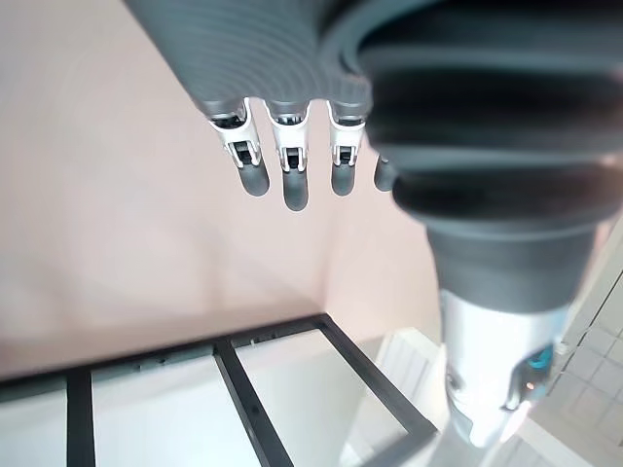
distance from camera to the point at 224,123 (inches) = 3.9
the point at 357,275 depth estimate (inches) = 28.4
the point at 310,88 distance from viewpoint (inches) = 2.4
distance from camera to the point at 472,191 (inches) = 1.8
